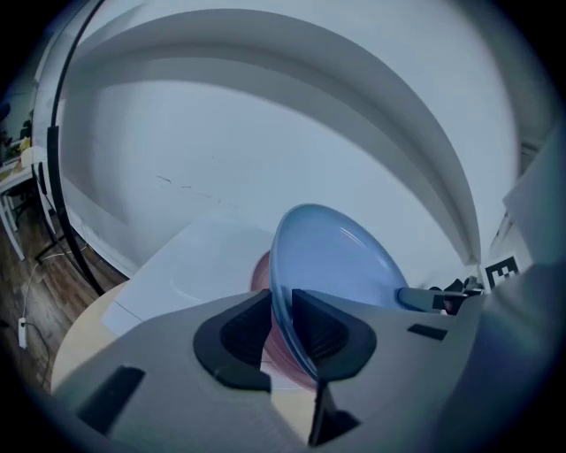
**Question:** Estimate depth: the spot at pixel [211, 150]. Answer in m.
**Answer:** Roughly 0.351 m.

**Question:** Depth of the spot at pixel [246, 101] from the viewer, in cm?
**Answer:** Roughly 29.4 cm.

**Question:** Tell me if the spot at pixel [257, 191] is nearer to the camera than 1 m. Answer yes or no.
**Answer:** Yes.

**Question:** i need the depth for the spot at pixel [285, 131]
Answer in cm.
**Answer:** Roughly 33.6 cm.

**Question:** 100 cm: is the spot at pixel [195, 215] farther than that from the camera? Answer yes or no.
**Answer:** No.

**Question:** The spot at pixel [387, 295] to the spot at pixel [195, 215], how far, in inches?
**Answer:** Roughly 22.8 in.

